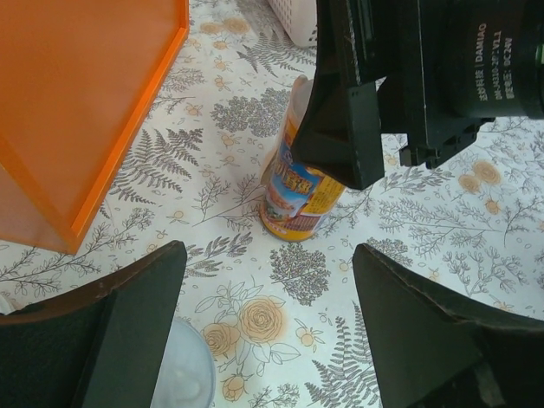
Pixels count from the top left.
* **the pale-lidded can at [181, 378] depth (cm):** 18
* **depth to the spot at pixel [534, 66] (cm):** 12
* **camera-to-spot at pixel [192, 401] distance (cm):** 18
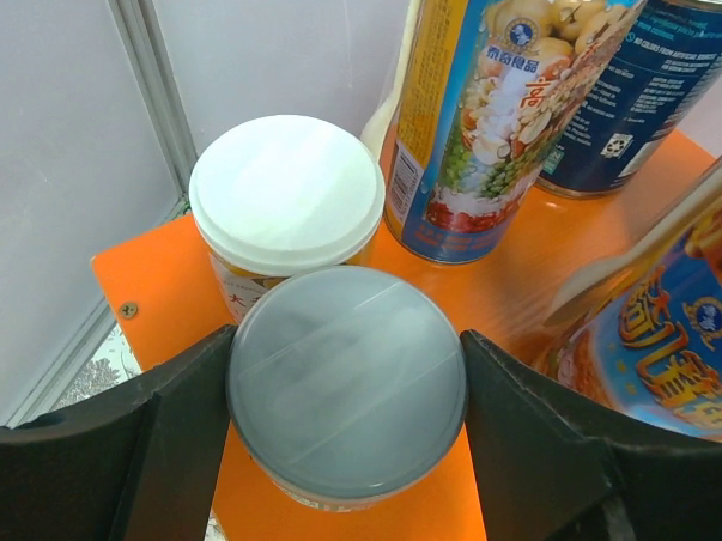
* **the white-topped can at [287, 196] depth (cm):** 15
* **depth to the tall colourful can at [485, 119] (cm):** 16
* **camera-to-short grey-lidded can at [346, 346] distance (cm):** 13
